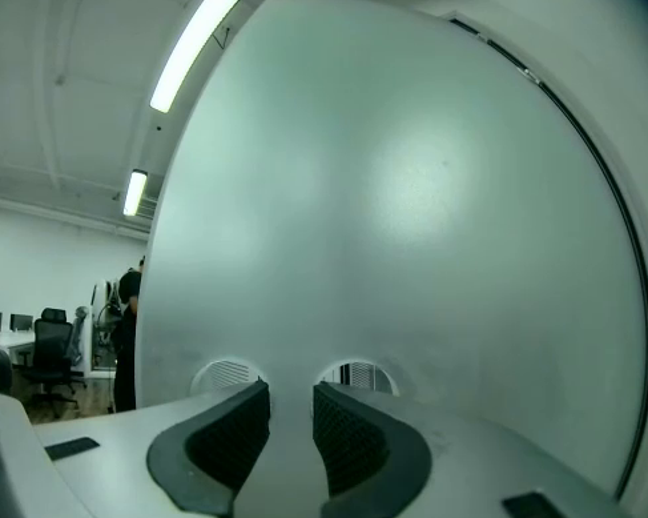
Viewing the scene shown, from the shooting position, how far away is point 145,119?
1.683m

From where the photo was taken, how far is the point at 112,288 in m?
1.067

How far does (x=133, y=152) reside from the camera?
200.5 cm

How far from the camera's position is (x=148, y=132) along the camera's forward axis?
1879mm

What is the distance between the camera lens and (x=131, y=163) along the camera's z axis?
213.6cm

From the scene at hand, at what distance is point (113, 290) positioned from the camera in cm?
106.8
